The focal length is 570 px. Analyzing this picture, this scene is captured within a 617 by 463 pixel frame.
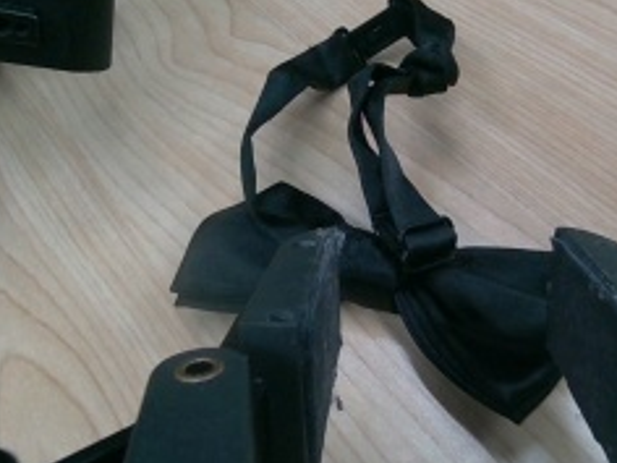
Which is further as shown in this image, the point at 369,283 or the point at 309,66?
the point at 309,66

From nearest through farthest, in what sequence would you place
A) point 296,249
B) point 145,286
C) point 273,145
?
point 296,249
point 145,286
point 273,145

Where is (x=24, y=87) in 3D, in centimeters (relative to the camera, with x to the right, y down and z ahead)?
(-11.2, -5.7, 25.0)

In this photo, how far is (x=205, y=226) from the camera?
15.3 centimetres

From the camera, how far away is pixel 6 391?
0.159 meters

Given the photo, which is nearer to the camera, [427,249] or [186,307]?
[427,249]

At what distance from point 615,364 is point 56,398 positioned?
0.135 m

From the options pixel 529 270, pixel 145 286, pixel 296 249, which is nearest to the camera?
pixel 296 249

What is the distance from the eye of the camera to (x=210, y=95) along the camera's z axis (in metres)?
0.215

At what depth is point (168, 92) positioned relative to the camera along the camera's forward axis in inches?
8.76

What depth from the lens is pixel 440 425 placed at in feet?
0.394

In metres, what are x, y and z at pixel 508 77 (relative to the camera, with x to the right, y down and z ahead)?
(0.066, -0.051, 0.180)

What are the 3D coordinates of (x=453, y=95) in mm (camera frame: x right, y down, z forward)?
(48, -44, 181)

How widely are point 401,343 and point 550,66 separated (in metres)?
0.108

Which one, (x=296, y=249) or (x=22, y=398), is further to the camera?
(x=22, y=398)

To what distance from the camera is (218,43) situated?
235mm

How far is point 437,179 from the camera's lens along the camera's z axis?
162 millimetres

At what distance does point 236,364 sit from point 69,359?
106mm

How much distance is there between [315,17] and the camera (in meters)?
0.229

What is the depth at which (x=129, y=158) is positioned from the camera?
0.205 metres

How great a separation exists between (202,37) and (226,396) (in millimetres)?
203

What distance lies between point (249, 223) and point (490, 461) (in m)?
0.082

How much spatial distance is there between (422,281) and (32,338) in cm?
11.0
